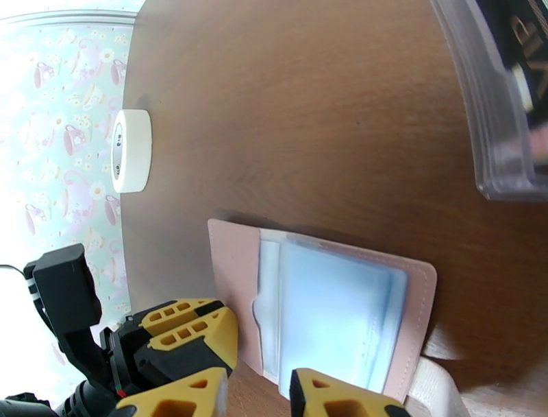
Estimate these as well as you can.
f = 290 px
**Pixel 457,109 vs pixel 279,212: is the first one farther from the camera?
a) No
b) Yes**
a) No

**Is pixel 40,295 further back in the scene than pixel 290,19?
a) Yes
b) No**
b) No

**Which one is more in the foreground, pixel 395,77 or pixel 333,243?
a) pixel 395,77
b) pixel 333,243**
a) pixel 395,77

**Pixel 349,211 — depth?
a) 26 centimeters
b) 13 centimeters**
b) 13 centimeters

